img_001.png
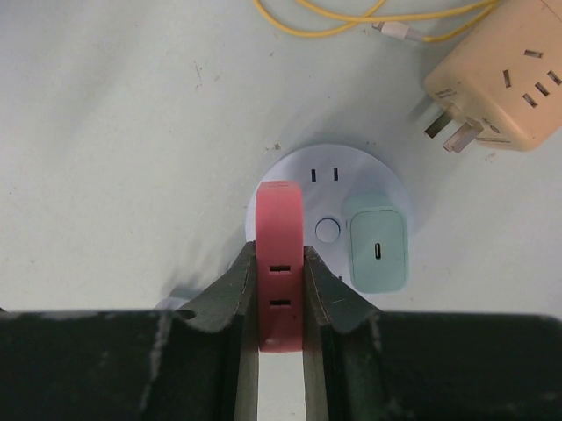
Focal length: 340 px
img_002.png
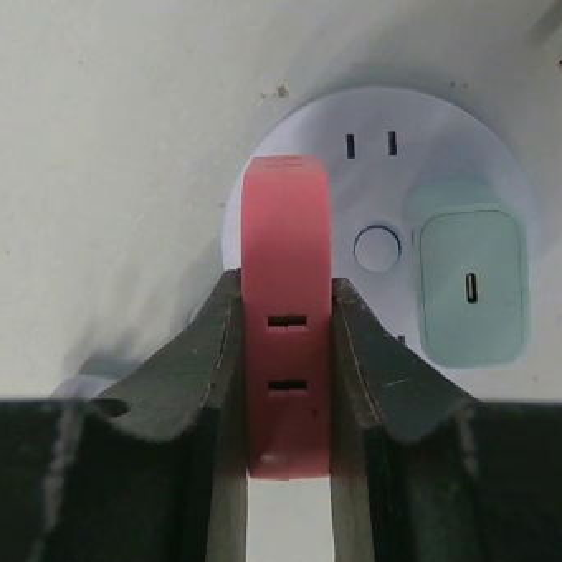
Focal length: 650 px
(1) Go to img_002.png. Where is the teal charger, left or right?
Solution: Right.
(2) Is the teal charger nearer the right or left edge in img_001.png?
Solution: Right.
